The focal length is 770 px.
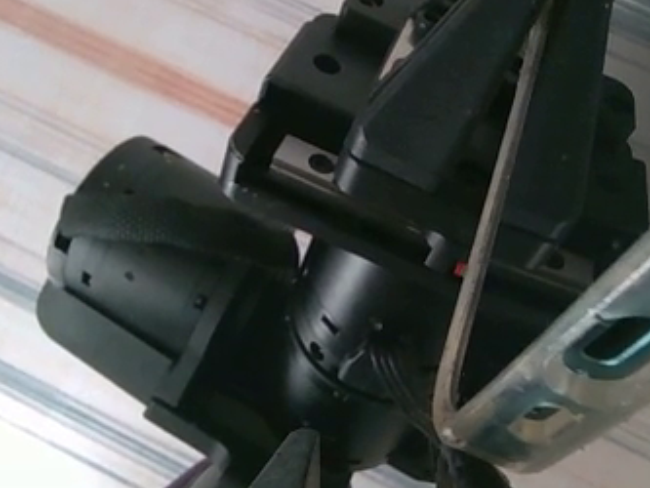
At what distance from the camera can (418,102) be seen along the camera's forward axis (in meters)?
0.153

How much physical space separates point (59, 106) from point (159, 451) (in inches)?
12.78

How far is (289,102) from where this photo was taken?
0.175 metres

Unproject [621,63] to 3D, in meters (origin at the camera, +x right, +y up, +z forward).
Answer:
(0.265, 0.161, 0.662)

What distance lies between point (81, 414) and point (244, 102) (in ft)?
1.017

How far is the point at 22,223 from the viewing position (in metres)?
0.712

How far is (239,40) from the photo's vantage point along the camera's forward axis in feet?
2.325

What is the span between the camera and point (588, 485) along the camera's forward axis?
63.7cm

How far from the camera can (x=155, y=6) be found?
0.720m

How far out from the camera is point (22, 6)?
28.91 inches

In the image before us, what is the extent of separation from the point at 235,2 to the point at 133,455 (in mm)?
415

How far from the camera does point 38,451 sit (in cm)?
69.0

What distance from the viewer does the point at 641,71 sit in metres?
0.662

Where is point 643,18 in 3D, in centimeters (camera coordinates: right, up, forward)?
(28.5, 20.2, 66.1)

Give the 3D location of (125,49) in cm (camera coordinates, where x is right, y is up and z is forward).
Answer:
(-18.4, 18.1, 71.9)
